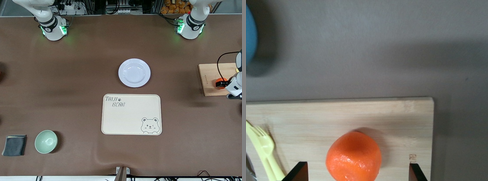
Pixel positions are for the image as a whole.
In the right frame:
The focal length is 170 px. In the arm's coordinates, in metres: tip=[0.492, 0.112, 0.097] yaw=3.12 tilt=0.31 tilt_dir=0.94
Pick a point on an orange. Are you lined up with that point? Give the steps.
Orange: at (353, 159)
Going straight down, the gripper lands at: (373, 129)
Error right in the picture ≈ -0.017 m
Error up in the picture ≈ -0.013 m
Picture right, in the arm's axes = (cos(yaw), sin(yaw)) = (cos(3.12), sin(3.12)) = (-1.000, 0.022)
Picture up, in the arm's axes = (-sin(yaw), cos(yaw)) = (-0.022, -1.000)
Move = error right * picture right + error up * picture up = -0.017 * (-1.000, 0.022) + (-0.013) * (-0.022, -1.000) = (0.017, 0.013) m
New position = tip + move = (0.492, 0.112) + (0.017, 0.013) = (0.509, 0.125) m
Distance to move = sqrt(0.017^2 + 0.013^2) = 0.021 m
Lined up (within 0.02 m)? 0.021 >= 0.02, so no
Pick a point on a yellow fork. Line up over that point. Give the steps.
Yellow fork: at (264, 146)
Going straight down, the gripper lands at: (373, 129)
Error right in the picture ≈ -0.189 m
Error up in the picture ≈ -0.041 m
Picture right, in the arm's axes = (cos(yaw), sin(yaw)) = (cos(3.12), sin(3.12)) = (-1.000, 0.022)
Picture up, in the arm's axes = (-sin(yaw), cos(yaw)) = (-0.022, -1.000)
Move = error right * picture right + error up * picture up = -0.189 * (-1.000, 0.022) + (-0.041) * (-0.022, -1.000) = (0.190, 0.037) m
New position = tip + move = (0.492, 0.112) + (0.190, 0.037) = (0.682, 0.149) m
Distance to move = sqrt(0.190^2 + 0.037^2) = 0.194 m
Lined up before moving (within 0.02 m)? 0.194 >= 0.02, so no
